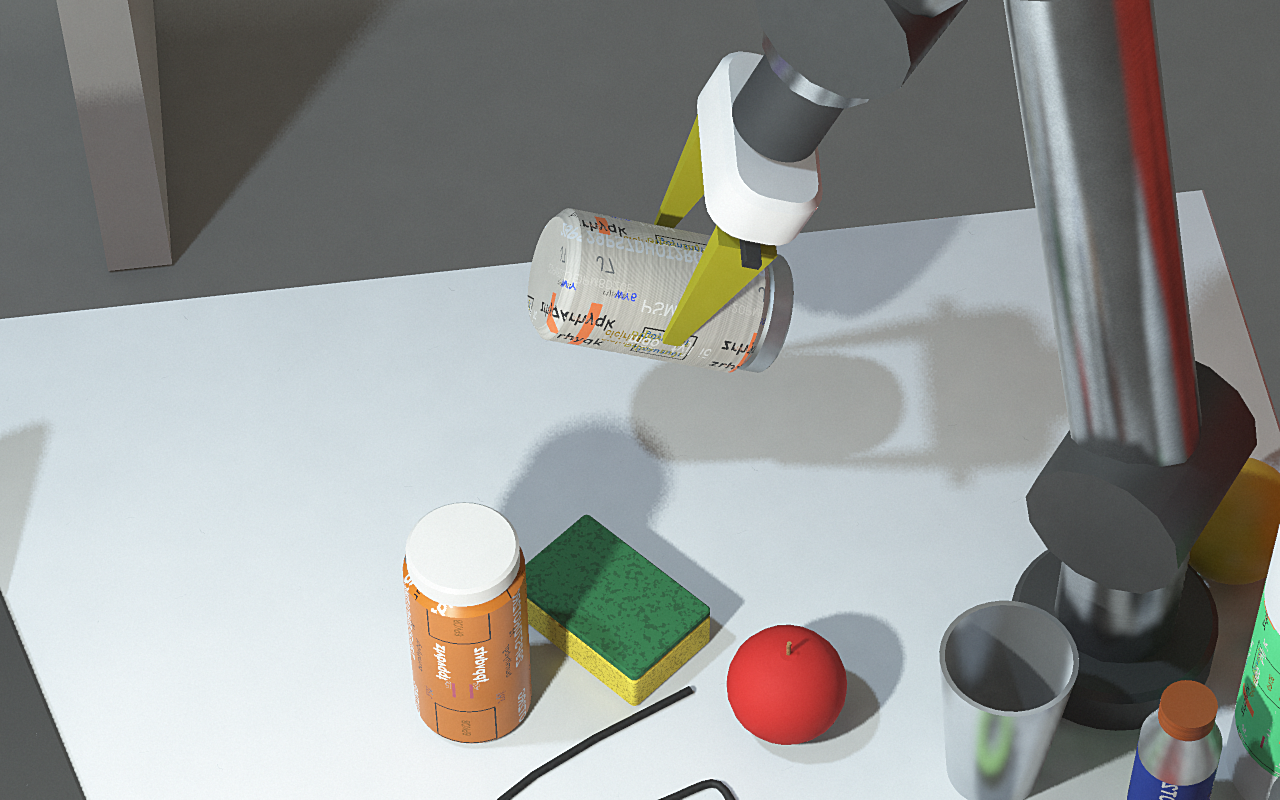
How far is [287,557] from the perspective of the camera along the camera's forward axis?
2.006 meters

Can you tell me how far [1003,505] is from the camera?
2.028m

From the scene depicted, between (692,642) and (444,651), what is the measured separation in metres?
0.167

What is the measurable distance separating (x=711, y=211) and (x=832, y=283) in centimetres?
31.7

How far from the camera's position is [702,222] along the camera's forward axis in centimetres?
308.3

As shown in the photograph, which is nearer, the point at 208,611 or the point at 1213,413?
the point at 1213,413

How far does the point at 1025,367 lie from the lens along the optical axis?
2.093 metres

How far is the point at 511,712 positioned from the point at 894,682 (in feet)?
0.723

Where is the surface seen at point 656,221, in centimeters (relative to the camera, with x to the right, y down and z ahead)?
(0.9, -10.2, 197.0)

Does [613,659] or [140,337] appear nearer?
[613,659]

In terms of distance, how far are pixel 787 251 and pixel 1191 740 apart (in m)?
0.481

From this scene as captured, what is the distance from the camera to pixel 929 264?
2.144 m

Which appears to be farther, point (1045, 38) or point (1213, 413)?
point (1213, 413)

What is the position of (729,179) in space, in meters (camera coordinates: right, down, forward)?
(0.047, -0.116, 1.812)

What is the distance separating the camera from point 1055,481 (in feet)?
5.899

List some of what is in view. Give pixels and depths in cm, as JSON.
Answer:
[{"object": "cup", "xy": [1006, 677], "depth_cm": 189.4}, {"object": "ball", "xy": [1241, 529], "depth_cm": 193.9}]

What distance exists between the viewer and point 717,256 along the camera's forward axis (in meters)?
1.848

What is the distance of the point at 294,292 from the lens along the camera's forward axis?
2132 millimetres
